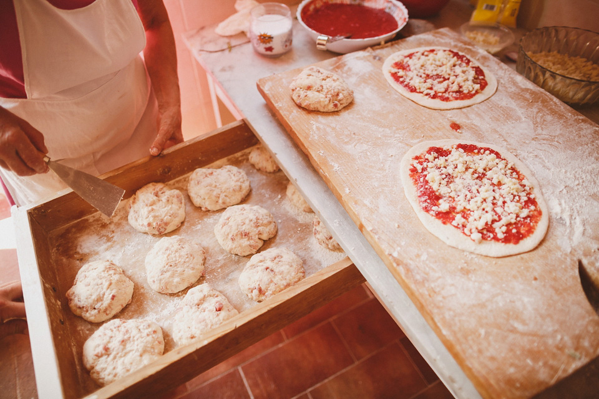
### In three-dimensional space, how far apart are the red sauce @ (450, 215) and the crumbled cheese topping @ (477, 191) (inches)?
2.6 inches

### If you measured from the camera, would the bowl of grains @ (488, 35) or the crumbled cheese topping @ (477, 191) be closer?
The crumbled cheese topping

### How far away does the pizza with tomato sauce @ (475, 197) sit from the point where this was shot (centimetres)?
58.8 centimetres

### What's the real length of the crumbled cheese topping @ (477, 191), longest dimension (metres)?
0.177 metres

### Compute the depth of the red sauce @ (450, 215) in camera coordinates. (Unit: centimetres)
56.9 centimetres

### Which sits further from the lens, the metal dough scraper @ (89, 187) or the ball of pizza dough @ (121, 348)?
The metal dough scraper

